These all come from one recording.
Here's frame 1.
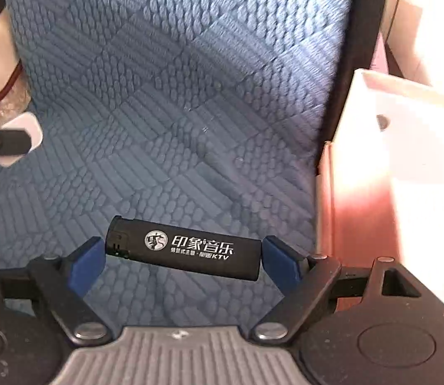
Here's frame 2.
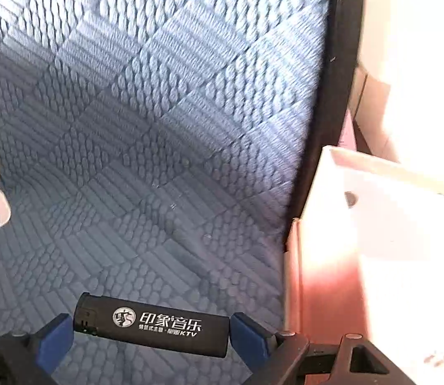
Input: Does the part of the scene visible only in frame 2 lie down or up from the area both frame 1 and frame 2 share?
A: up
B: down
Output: A
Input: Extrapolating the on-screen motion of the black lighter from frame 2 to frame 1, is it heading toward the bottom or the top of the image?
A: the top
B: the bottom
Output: A
